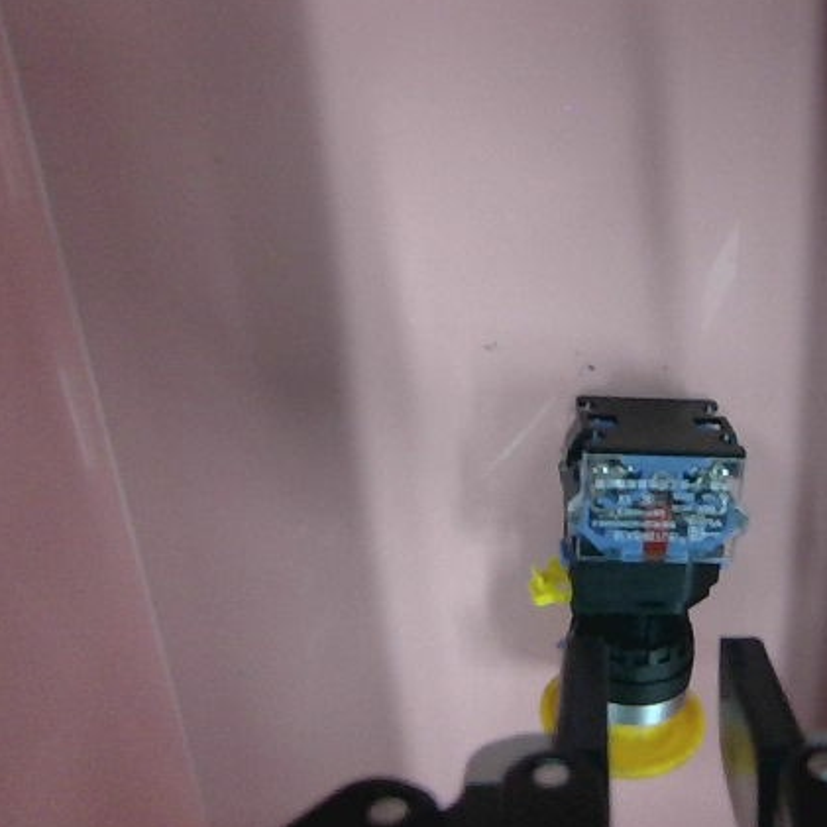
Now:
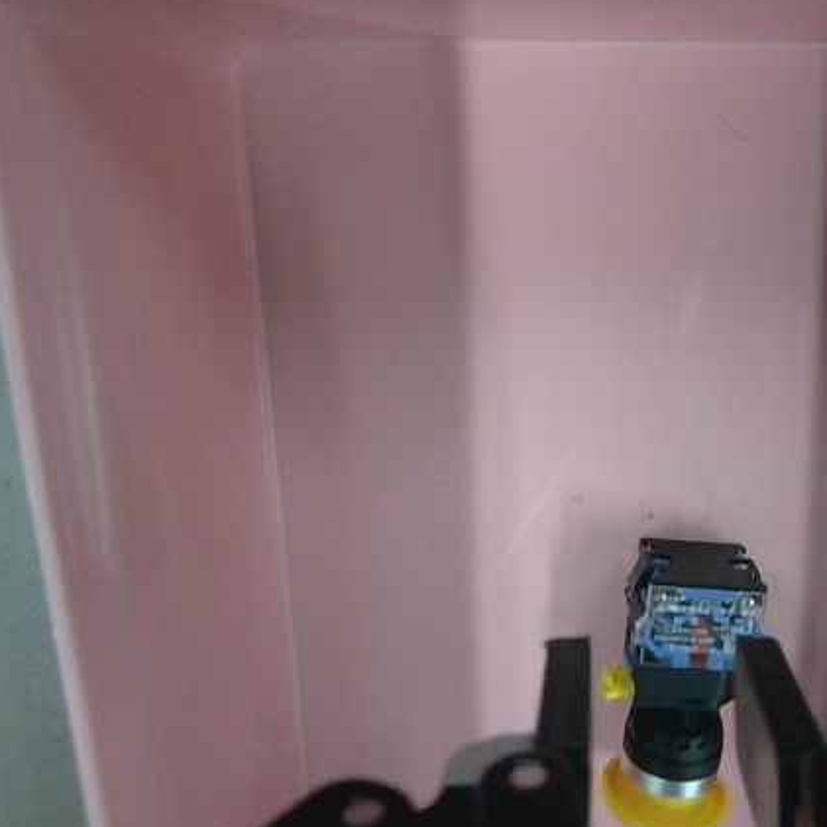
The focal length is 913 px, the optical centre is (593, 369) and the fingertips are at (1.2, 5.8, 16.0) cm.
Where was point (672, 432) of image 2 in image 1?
[614, 249]
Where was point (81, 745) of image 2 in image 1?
out of view
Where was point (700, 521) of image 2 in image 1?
[657, 371]
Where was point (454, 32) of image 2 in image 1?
out of view
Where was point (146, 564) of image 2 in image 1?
out of view
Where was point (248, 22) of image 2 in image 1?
out of view
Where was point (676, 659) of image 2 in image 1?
[625, 550]
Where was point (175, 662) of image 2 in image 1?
out of view
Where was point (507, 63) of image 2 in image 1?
out of view
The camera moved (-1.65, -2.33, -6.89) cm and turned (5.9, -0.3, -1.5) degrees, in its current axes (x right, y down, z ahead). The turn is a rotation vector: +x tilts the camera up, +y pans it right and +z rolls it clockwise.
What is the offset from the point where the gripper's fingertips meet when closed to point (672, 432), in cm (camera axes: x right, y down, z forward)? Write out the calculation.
Match in image 1: (614, 249)
Lens distortion: small
Without the rotation = (614, 249) rotated by (-5.9, 0.3, 1.5) degrees = (620, 344)
Shift in y = 344 - 432 = -88 px
Pixels from centre = 344 - 369 = -25 px
Depth = (focal length * move down - pixels from centre * move ahead) / shift = (913 * (-2.33) - (-25) * (-6.89)) / (-88) = (-2127.29 - 172.25) / (-88) = -2299.54 / (-88) = 26.1 cm
Right of the camera = (x - centre x) * depth / focal length = (672 - 593) * 26.1 / 913 = 2.3 cm
Down from the camera = (y - centre y) * depth / focal length = (432 - 369) * 26.1 / 913 = 1.8 cm
From the fingertips = (right, down, depth) - fingertips = (2.3, 1.8, 26.1) - (1.2, 5.8, 16.0) = (1.1, -4.0, 10.1) cm
Between the fingers? no
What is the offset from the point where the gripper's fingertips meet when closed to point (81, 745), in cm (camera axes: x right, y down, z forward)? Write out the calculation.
Match in image 1: out of view, so can't triangulate
Depth ~ 17.0 cm
Right of the camera = (x - centre x) * depth / focal length = (81 - 593) * 17.0 / 913 = -9.5 cm
Down from the camera = (y - centre y) * depth / focal length = (745 - 369) * 17.0 / 913 = 7.0 cm
From the fingertips = (right, down, depth) - fingertips = (-9.5, 7.0, 17.0) - (1.2, 5.8, 16.0) = (-10.7, 1.2, 1.0) cm
Between the fingers? no
